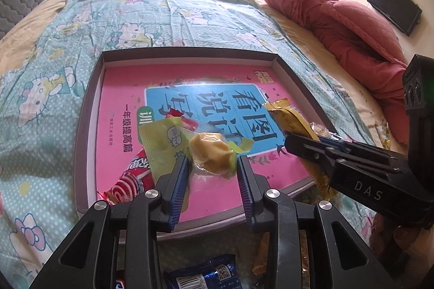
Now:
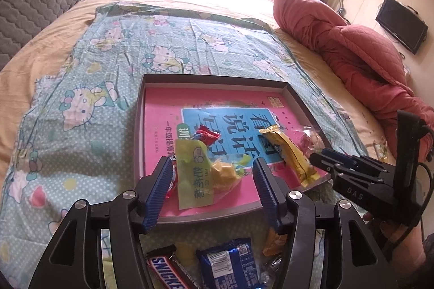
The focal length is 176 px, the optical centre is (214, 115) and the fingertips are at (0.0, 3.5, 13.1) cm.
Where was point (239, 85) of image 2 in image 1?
[218, 58]
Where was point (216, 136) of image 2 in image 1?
[186, 120]
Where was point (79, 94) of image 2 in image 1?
[37, 84]
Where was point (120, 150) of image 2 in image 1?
[70, 145]
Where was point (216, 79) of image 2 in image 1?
[189, 51]
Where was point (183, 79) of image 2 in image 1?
[149, 54]
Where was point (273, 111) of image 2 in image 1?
[261, 88]
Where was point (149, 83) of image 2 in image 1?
[109, 62]
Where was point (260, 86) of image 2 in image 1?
[244, 59]
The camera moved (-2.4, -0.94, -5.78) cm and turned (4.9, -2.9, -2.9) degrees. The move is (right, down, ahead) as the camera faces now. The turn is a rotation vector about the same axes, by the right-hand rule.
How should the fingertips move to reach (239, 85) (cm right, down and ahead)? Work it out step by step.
Same point in image 1: (218, 58)
Lens distortion: small
Corrected for the turn = (218, 58) rotated by (-4.9, 2.9, 2.9) degrees = (229, 75)
Shift in x = 229 - 239 = -10 px
Pixels from centre = 229 - 214 = 15 px
Depth = (focal length × move right - pixels from centre × move ahead) / shift = (176 × (-2.4) - 15 × (-5.78)) / (-10) = (-422.4 - (-86.7)) / (-10) = -335.7 / (-10) = 33.6 cm
Right of the camera ≈ 4.9 cm
Down from the camera ≈ -5.8 cm
From the fingertips = (right, down, depth) - fingertips = (4.9, -5.8, 33.6) - (0.0, 3.5, 13.1) = (4.9, -9.3, 20.5) cm
If I closed now, would that point be between the fingertips? no
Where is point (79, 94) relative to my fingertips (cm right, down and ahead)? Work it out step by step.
Same point in image 1: (37, 84)
Lens distortion: too large to triangulate
Estimated depth ≈ 22.9 cm
Right of the camera ≈ -22.6 cm
Down from the camera ≈ -3.6 cm
From the fingertips = (right, down, depth) - fingertips = (-22.6, -3.6, 22.9) - (0.0, 3.5, 13.1) = (-22.6, -7.1, 9.8) cm
If I closed now, would that point be between the fingertips? no
